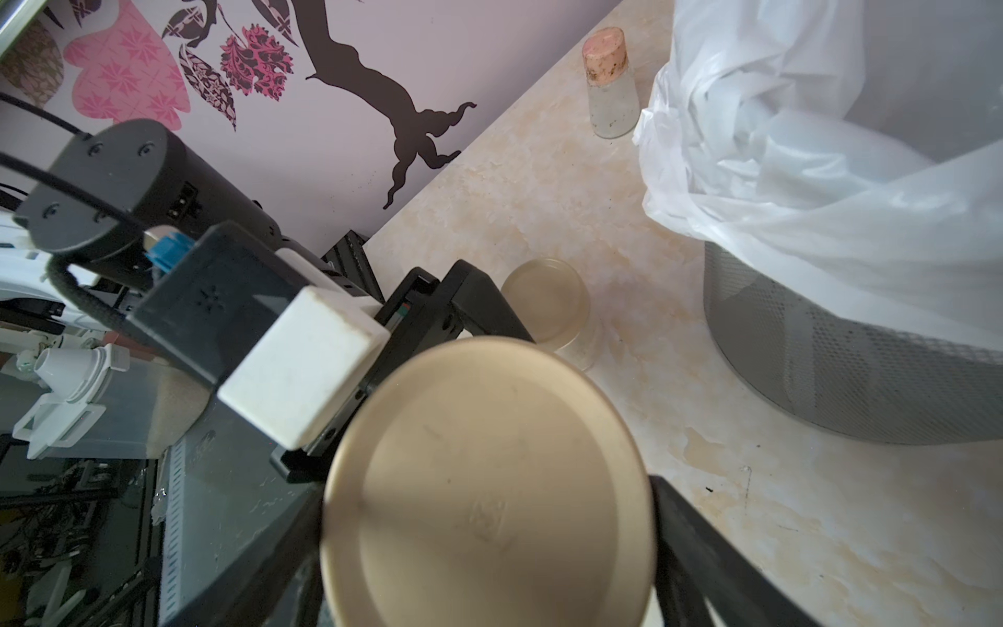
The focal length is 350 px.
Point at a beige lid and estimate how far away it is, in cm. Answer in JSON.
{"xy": [489, 519], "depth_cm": 8.5}
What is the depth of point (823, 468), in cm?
27.8
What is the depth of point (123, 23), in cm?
40.4
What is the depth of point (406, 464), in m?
0.089
